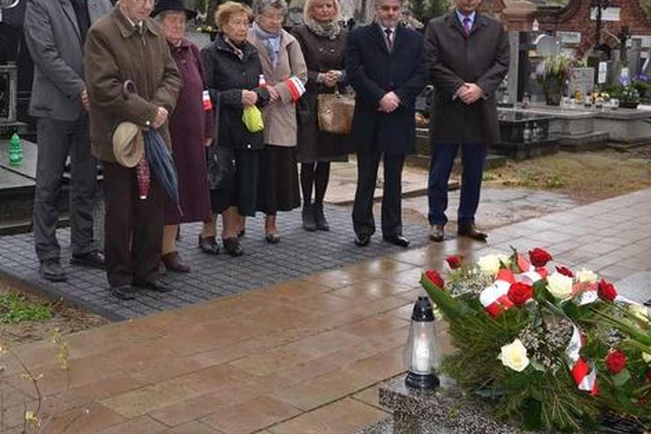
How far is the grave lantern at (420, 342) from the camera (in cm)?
259.2
